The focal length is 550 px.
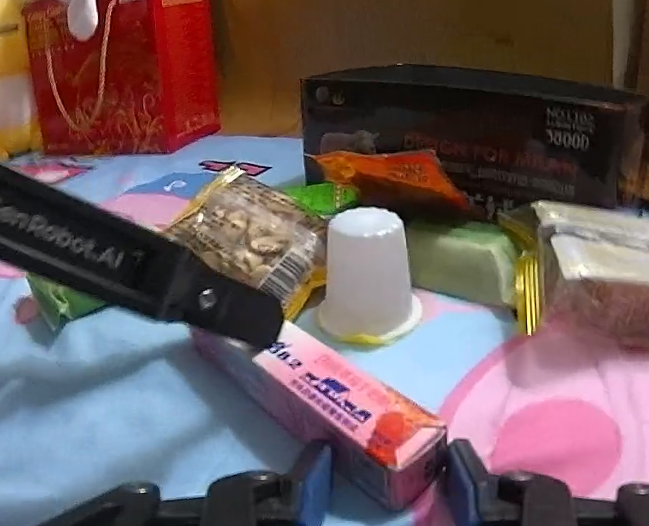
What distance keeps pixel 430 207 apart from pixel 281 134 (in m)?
0.352

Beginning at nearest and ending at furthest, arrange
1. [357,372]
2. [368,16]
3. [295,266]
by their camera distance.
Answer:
[357,372]
[295,266]
[368,16]

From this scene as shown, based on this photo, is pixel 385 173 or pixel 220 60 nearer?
pixel 385 173

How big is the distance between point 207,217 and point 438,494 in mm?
178

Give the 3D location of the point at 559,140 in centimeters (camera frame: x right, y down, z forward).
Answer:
(11.4, -6.3, 25.0)

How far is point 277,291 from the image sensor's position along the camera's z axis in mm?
237

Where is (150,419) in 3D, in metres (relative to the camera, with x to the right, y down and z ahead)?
(-0.063, 0.054, 0.185)

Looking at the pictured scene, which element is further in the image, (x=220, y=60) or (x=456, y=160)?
(x=220, y=60)

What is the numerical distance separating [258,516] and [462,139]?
24.1 centimetres

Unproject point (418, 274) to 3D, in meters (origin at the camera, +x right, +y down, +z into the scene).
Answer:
(0.043, 0.005, 0.249)

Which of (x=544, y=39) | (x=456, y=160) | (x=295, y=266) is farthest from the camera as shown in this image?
(x=544, y=39)

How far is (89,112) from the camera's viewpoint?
1.826 ft

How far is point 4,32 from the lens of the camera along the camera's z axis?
53.4cm

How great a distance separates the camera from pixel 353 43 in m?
0.526

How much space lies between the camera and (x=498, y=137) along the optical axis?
10.62 inches

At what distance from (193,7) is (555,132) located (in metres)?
0.433

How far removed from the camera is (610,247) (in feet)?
0.665

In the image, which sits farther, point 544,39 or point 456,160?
point 544,39

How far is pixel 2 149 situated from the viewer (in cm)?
60.4

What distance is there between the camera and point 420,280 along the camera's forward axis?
249 millimetres

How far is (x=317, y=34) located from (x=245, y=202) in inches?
13.27

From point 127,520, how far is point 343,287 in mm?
150

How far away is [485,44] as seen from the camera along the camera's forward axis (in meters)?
0.469
